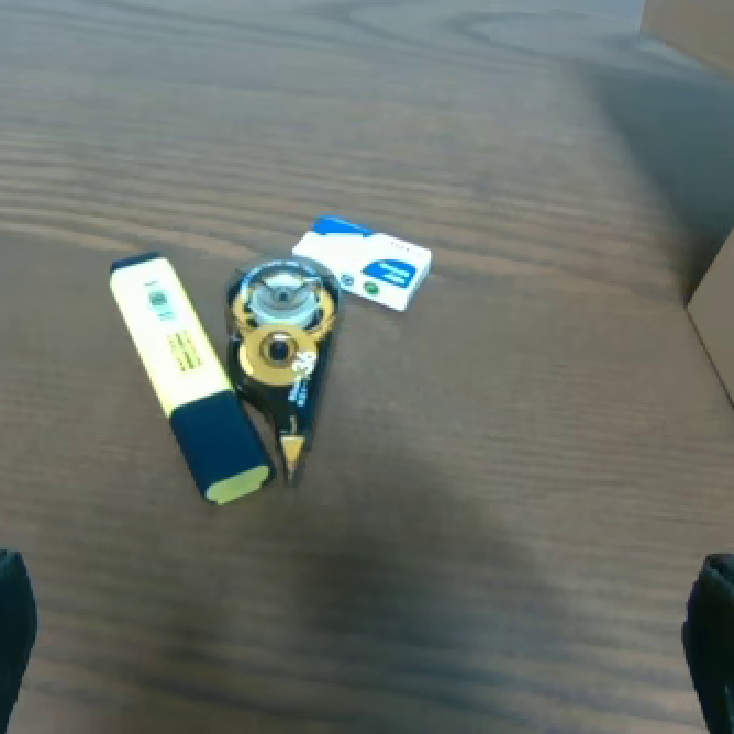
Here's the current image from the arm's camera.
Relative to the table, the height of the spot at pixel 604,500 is 0.000 m.
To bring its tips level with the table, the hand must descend 0.125 m.
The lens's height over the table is 0.218 m.
